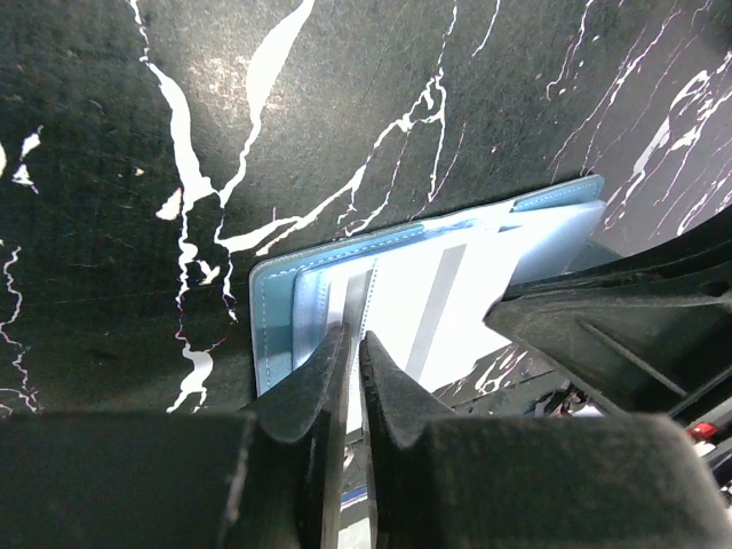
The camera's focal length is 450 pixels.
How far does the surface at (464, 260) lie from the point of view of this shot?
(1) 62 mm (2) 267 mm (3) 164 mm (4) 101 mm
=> 3
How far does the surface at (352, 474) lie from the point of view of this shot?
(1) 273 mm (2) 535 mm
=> 1
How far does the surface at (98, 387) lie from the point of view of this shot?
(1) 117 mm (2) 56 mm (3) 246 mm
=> 1
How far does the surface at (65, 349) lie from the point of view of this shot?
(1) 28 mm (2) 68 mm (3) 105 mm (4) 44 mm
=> 3
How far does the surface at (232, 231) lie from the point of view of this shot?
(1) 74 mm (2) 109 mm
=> 2
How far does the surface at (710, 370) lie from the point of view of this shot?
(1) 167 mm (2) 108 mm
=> 1
